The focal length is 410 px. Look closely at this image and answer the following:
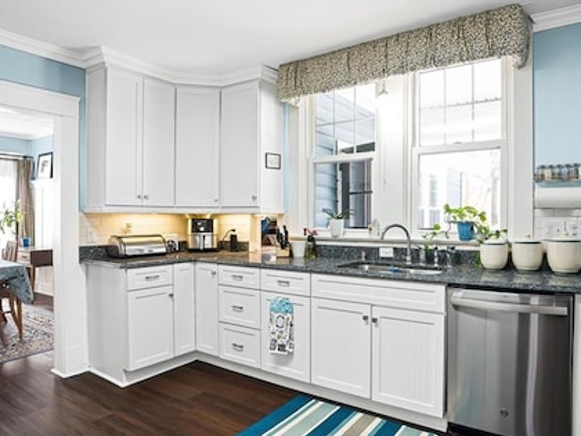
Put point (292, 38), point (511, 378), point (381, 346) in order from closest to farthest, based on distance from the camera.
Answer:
point (511, 378) → point (381, 346) → point (292, 38)

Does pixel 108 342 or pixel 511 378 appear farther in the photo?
pixel 108 342

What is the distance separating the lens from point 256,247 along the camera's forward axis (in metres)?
4.02

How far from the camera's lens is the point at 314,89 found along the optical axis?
3429mm

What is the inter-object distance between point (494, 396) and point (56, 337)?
333 cm

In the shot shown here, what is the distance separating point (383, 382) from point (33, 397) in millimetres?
2456

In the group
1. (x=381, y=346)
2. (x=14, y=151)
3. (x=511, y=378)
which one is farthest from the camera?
(x=14, y=151)

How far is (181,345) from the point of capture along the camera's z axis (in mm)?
3589

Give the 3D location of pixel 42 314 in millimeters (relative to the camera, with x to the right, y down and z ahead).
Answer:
(-3136, 1237, 5636)

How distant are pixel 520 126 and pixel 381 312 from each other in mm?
1562

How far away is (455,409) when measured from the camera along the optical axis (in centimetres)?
229

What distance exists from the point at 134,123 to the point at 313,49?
164 cm

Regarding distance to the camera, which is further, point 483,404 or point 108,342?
point 108,342

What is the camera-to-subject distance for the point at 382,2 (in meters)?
2.47

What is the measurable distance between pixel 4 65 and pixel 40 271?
4.80 m

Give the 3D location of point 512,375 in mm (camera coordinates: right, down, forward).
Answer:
(1193, 846, 2083)

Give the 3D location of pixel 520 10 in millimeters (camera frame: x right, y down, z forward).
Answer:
(1438, -1294, 2400)

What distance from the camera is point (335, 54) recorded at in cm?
328

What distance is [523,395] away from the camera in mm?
2057

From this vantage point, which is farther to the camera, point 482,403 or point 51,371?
point 51,371

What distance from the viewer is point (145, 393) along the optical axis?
10.3 ft

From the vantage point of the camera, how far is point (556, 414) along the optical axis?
6.46 ft

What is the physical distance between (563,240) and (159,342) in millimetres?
3037
